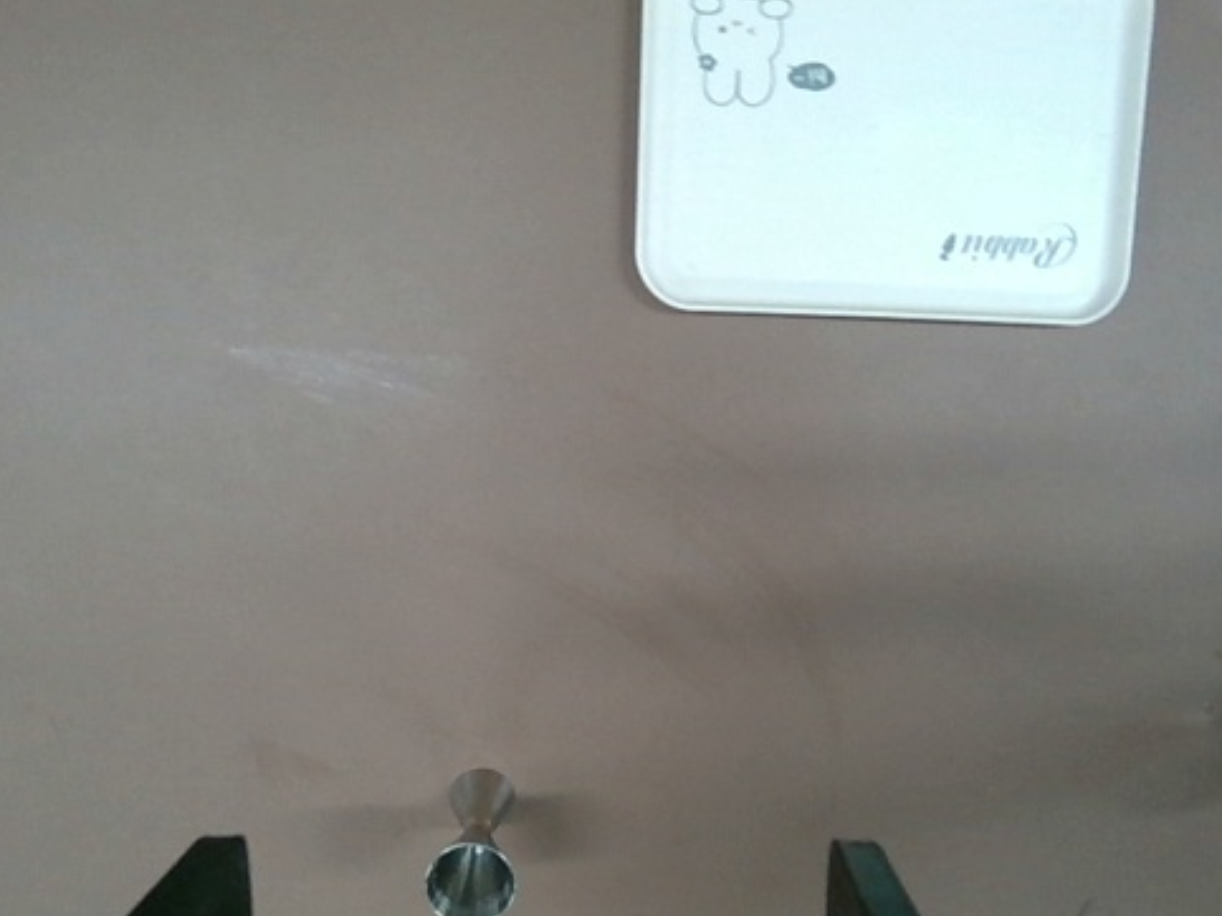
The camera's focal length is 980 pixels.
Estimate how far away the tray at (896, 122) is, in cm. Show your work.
Actual span: about 31.1 cm
Opposite edges: (639, 113), (1142, 132)
Span in the image = sqrt((1142 - 639)^2 + (132 - 113)^2) = 503 px
Distance from the camera = focal length * actual span / span in the image = 980 * 31.1 / 503 = 60.6 cm
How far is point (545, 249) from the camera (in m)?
0.585
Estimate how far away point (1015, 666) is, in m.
0.645
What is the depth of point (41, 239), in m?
0.562
